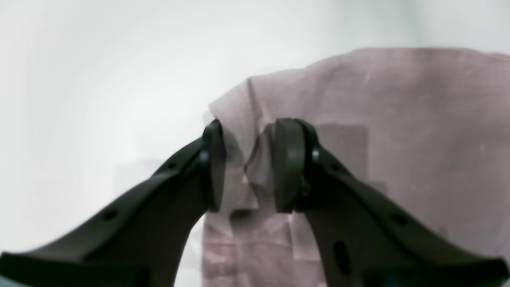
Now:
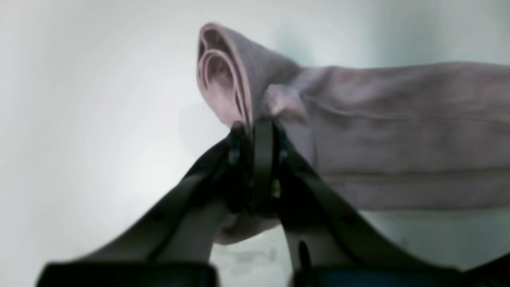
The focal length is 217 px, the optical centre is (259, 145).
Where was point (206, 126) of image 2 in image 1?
out of view
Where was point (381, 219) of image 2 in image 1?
out of view
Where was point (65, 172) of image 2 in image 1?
out of view
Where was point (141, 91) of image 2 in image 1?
out of view
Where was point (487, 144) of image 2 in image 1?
out of view
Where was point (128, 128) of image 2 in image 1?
out of view
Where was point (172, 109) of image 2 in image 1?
out of view
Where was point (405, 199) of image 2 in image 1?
out of view
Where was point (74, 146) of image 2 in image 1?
out of view
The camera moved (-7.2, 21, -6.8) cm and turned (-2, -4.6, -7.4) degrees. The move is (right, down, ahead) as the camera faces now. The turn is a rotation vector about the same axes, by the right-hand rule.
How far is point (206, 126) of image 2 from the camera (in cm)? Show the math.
Match in image 1: out of view, so can't triangulate
Estimated depth ≈ 21.1 cm
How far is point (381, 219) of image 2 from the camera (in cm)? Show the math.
Match in image 1: out of view, so can't triangulate
Estimated depth ≈ 18.4 cm
